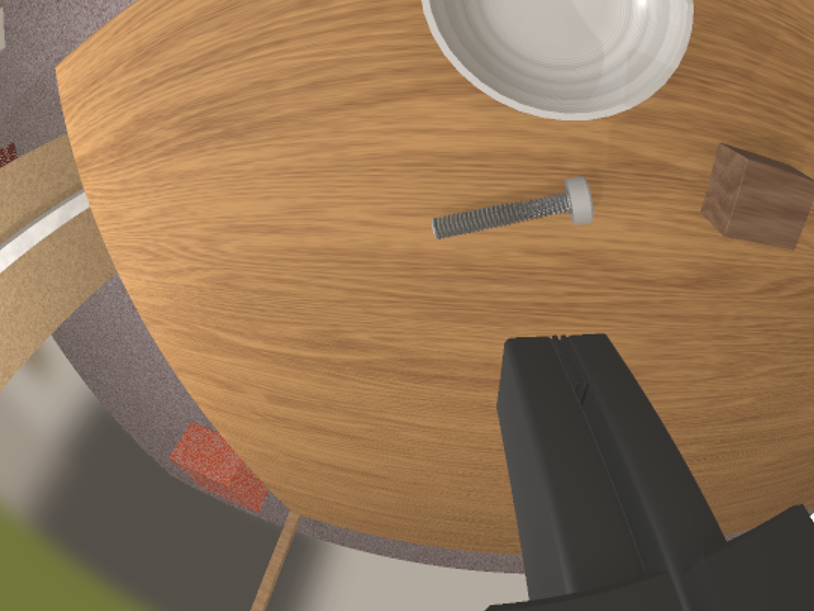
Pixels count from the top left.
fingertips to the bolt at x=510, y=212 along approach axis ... 0.101 metres
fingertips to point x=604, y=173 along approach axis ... 0.105 metres
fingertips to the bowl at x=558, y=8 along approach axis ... 0.094 metres
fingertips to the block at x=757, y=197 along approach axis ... 0.061 metres
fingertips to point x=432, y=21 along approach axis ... 0.082 metres
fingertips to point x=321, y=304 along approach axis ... 0.152 metres
